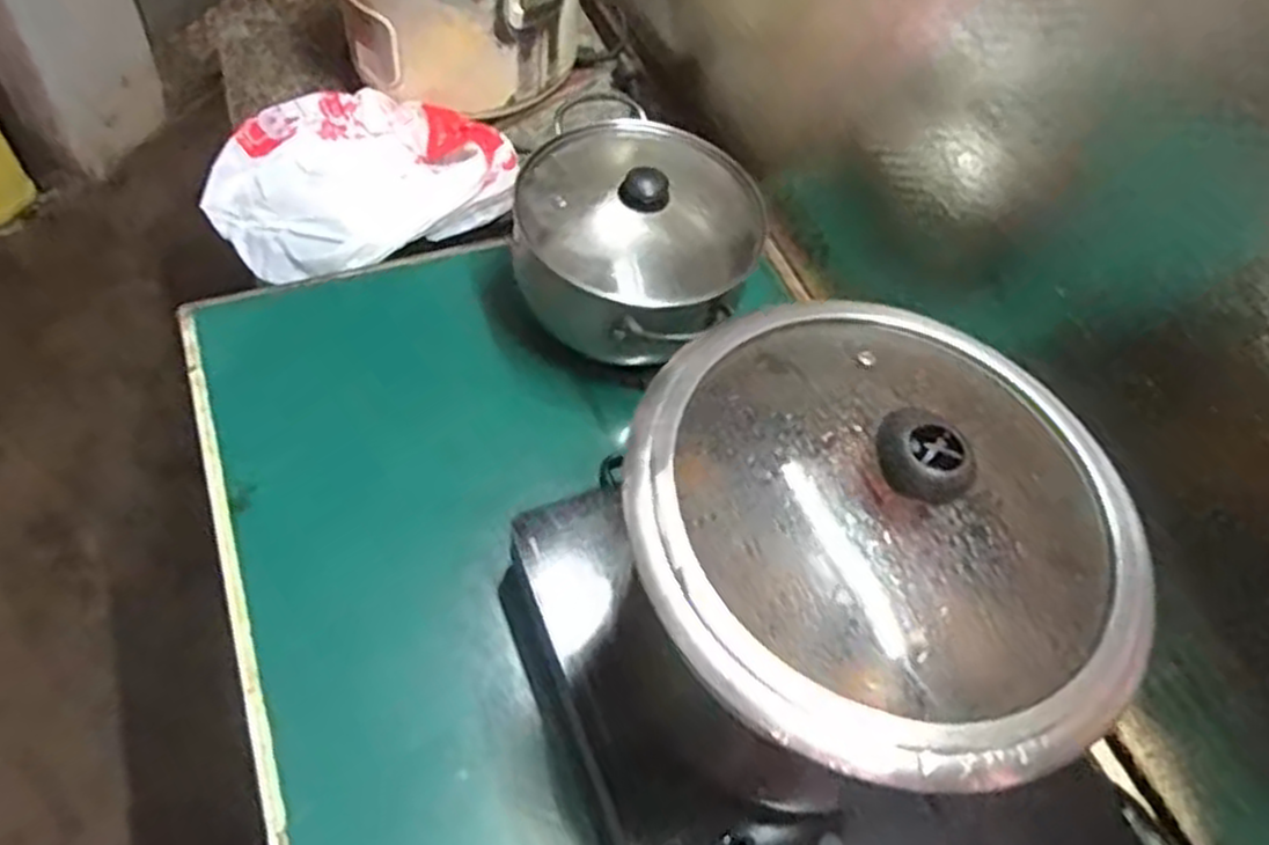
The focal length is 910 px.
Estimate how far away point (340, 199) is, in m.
0.93
